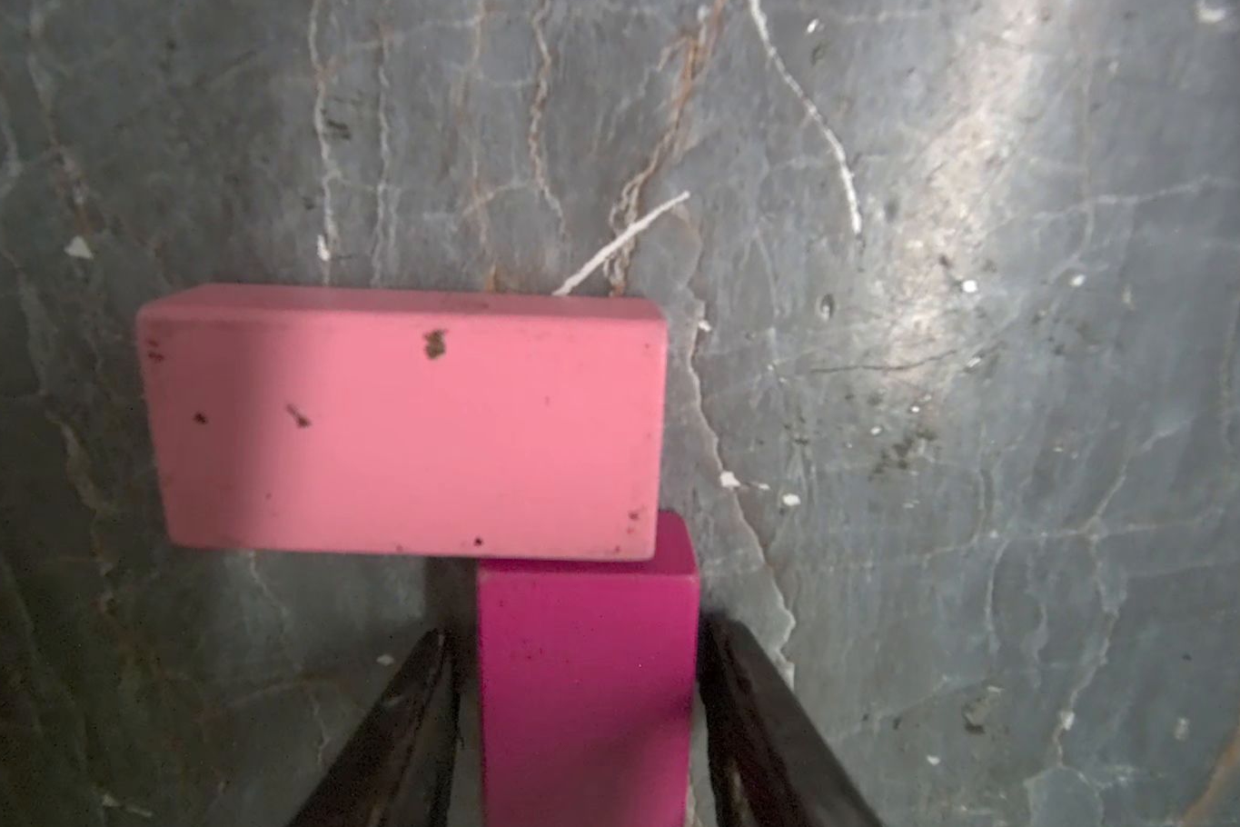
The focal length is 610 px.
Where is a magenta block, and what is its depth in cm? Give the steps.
Pixel: (585, 703)
Edges: (481, 711), (693, 704)
Apparent size = √((693 - 481)² + (711 - 704)²) = 212 px
Actual size ≈ 2.8 cm
Depth = focal length × actual size / apparent size = 610 × 2.8 / 212 = 8.1 cm
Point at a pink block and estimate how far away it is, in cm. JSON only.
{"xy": [408, 420], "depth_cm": 7.1}
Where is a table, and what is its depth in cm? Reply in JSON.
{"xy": [1034, 279], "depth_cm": 8.3}
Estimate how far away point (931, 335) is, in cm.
8.5
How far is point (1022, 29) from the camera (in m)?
0.076
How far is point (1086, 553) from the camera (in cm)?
9.2
